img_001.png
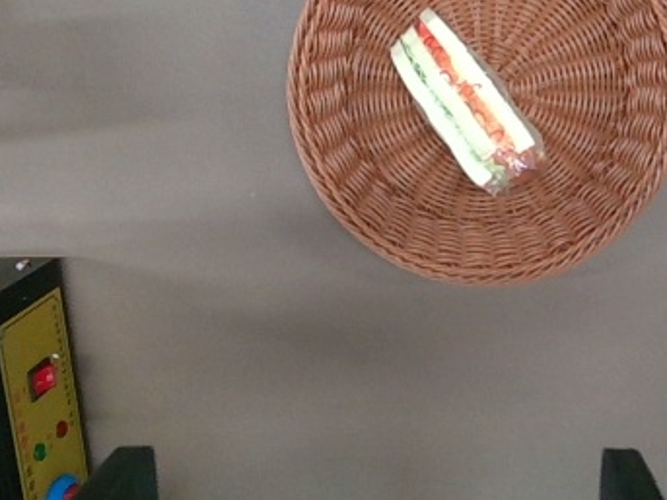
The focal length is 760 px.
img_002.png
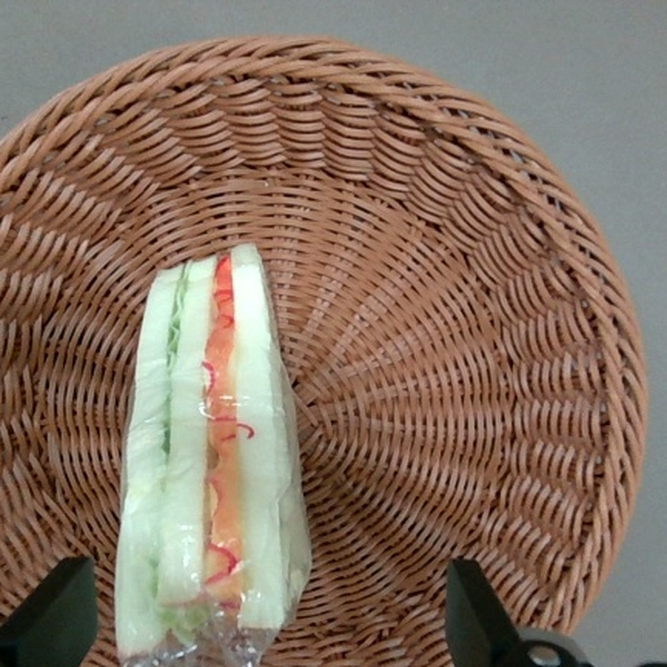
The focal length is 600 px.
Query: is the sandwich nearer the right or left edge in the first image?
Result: right
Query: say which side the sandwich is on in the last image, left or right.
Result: left
